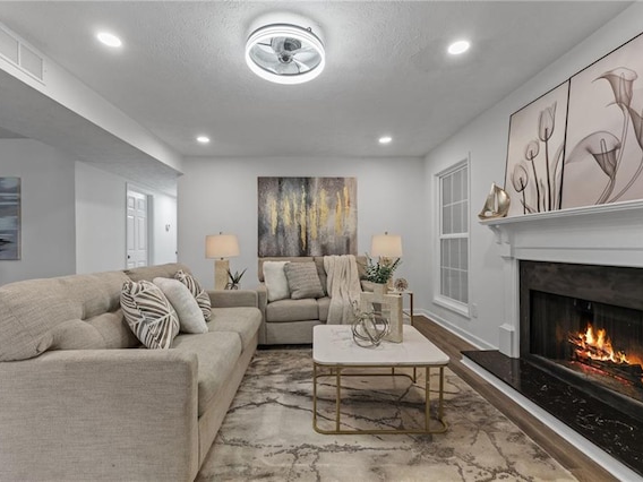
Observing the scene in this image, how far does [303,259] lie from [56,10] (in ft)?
10.5

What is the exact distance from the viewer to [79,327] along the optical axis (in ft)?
5.22

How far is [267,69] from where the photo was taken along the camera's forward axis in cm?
230

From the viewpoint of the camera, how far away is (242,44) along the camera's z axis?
2274 millimetres

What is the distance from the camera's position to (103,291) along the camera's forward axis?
6.56 ft

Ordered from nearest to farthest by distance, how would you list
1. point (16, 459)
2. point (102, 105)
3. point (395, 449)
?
point (16, 459) → point (395, 449) → point (102, 105)

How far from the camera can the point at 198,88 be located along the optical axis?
2.93 meters

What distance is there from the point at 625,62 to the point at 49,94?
12.5ft

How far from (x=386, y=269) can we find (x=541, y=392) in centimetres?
129

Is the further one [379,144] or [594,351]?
[379,144]

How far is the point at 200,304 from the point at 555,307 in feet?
9.23

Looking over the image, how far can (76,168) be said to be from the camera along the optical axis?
4.62m

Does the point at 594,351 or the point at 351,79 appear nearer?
the point at 594,351

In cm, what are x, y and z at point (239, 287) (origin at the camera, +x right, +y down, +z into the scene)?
(-123, 70, 510)

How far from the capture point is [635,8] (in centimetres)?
195

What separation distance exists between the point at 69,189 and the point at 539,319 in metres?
5.63

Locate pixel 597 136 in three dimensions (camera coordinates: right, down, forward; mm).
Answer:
(1735, -660, 2159)

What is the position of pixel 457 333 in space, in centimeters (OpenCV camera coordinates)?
(164, 111, 412)

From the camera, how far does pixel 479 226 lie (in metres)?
3.65

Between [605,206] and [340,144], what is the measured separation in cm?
321

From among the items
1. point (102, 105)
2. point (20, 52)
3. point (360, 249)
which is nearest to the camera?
point (20, 52)

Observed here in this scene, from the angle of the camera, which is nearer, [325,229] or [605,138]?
[605,138]

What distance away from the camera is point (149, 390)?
1.38 metres
